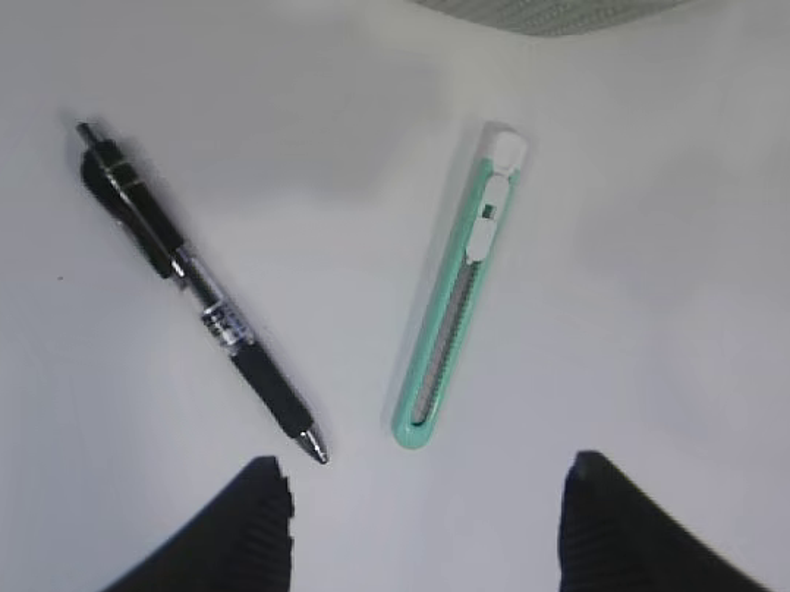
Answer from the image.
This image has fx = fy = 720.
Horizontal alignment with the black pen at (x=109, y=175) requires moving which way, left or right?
Left, no doubt.
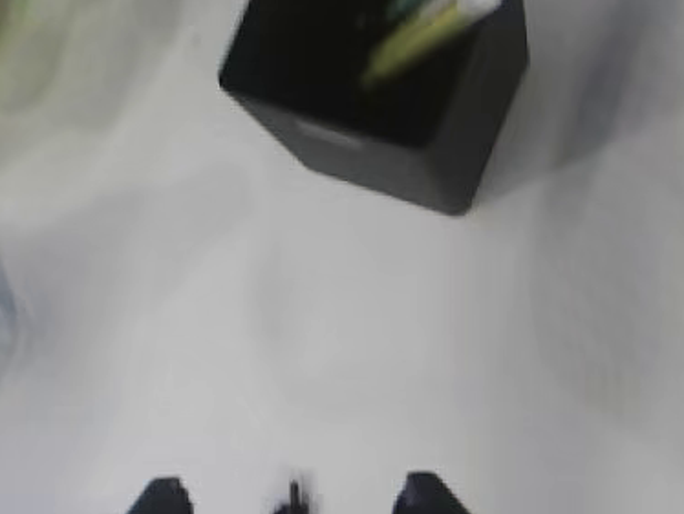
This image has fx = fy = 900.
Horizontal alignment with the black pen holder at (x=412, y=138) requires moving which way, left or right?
Right, no doubt.
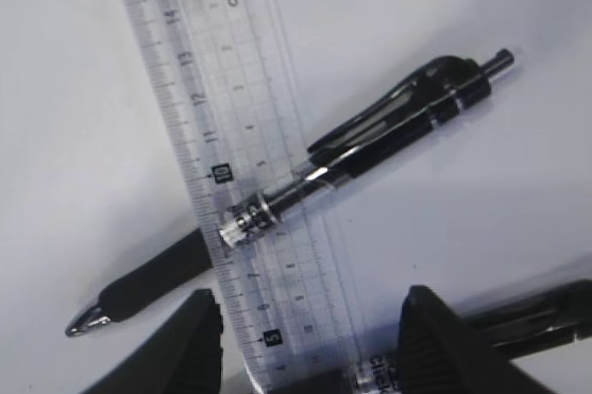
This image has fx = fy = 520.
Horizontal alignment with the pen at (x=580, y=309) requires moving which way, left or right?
Right, no doubt.
